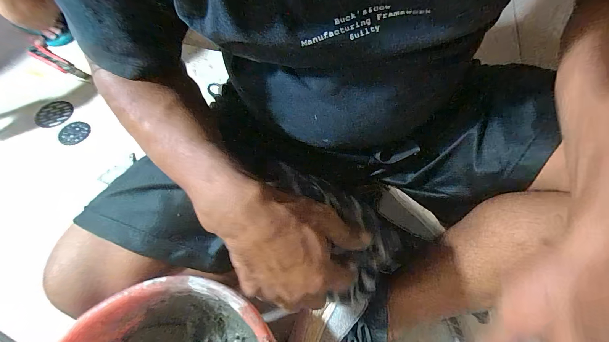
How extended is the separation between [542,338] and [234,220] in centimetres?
22.2

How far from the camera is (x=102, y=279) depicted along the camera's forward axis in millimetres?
314

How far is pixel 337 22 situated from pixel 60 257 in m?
0.381

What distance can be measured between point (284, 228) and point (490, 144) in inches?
11.07

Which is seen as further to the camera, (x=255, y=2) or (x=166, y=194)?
(x=166, y=194)

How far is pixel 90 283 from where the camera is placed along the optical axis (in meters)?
0.311

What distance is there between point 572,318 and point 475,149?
21.9 cm

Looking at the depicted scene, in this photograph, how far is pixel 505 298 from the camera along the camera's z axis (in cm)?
19.7

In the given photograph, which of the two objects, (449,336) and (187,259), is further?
(449,336)

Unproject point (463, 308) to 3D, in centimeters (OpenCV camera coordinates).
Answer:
(19.6, 16.9, 33.8)

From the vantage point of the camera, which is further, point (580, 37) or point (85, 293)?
point (85, 293)

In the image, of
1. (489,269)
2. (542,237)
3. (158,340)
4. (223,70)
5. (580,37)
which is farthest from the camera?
(223,70)

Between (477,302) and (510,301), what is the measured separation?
0.158 metres

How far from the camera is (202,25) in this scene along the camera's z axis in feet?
0.753

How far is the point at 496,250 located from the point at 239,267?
27.7cm

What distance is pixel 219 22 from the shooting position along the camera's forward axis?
0.216 m

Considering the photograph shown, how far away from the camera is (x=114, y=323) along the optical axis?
309 millimetres

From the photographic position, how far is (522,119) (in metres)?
0.314

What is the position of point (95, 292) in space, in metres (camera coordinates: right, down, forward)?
(-0.237, 0.138, 0.311)

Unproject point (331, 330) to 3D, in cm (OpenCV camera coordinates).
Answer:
(3.4, 20.4, 35.0)

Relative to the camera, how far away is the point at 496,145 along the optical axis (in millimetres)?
333

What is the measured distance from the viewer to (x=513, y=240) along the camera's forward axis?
0.293m

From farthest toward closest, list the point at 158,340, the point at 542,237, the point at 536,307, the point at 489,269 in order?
the point at 158,340
the point at 489,269
the point at 542,237
the point at 536,307
